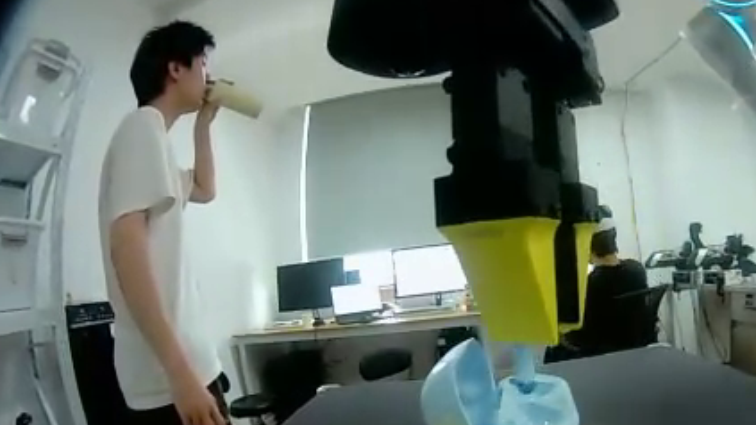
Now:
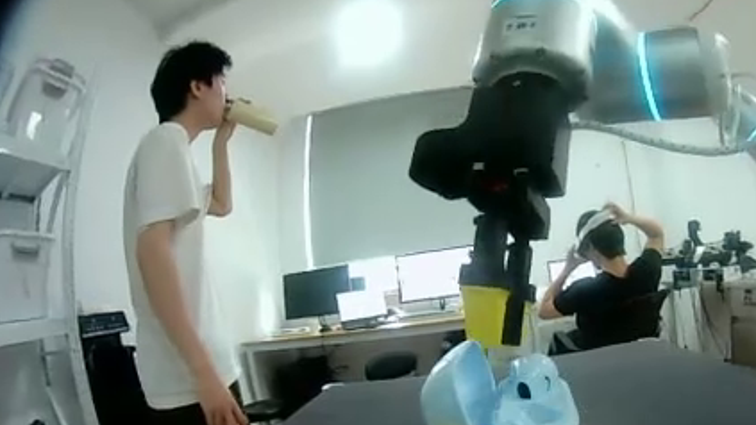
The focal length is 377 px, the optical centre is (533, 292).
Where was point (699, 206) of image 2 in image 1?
[701, 208]
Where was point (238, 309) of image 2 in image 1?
[229, 301]
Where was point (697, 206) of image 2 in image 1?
[699, 208]
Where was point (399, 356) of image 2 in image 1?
[393, 352]
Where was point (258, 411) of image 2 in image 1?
[248, 406]
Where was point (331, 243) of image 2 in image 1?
[327, 234]
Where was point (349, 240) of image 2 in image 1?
[346, 231]
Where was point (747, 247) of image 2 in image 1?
[749, 251]
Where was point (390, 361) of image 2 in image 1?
[384, 357]
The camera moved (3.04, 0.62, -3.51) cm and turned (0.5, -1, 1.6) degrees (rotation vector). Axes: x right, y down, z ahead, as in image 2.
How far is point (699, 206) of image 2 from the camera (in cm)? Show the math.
Same point in image 1: (701, 208)
Lens distortion: too large to triangulate
Estimated depth ≈ 282.8 cm
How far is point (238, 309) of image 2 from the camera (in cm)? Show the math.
Same point in image 1: (229, 301)
Lens distortion: too large to triangulate
Estimated depth ≈ 189.1 cm
